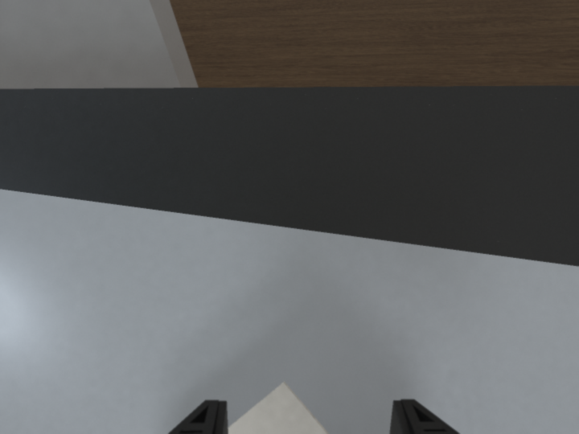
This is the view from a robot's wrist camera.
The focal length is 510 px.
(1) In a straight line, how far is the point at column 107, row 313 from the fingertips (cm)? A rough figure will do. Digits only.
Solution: 23
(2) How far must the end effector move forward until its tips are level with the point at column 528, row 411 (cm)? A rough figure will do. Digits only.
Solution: 8
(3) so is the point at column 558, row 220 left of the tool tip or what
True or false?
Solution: false
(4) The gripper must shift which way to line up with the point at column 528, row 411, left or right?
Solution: right
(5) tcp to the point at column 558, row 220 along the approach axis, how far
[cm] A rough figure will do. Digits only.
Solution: 19
